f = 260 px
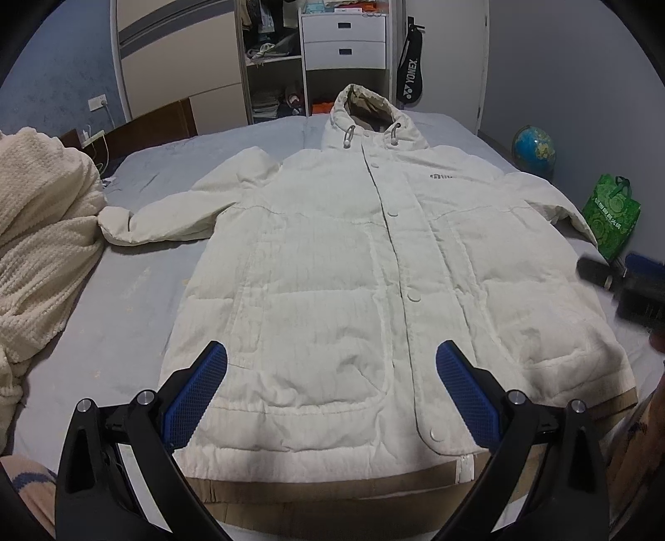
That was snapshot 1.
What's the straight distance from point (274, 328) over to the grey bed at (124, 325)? 24.1 cm
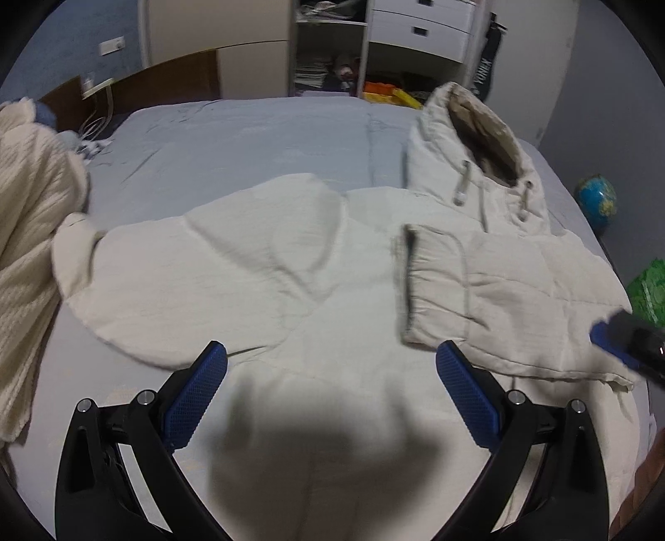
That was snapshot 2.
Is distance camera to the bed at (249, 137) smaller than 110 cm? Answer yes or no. Yes
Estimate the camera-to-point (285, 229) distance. 21.8 cm
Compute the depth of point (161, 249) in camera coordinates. 23.9 cm
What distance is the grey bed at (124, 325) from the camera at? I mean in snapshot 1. 26.4 cm
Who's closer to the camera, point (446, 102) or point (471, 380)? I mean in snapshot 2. Point (471, 380)
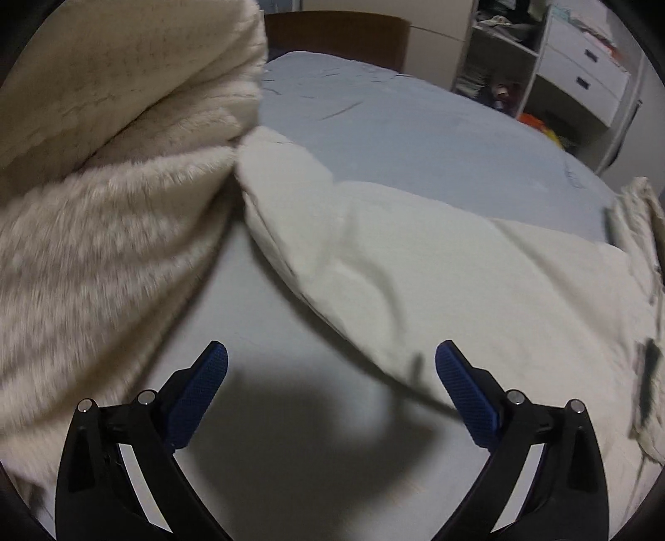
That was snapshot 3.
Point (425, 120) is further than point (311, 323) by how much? 21.4 cm
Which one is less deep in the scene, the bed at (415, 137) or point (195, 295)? Point (195, 295)
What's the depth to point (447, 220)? 21.7 cm
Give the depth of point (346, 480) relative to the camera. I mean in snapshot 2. 12.8 cm
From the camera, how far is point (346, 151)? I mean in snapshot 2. 43.8 cm
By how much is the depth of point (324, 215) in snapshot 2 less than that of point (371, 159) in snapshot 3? 8.5 cm
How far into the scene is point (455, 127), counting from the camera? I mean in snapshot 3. 39.9 cm
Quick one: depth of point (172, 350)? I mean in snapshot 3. 17.4 cm
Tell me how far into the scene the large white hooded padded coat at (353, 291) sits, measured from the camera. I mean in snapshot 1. 25.5 cm
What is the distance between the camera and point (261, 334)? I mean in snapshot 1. 22.4 cm
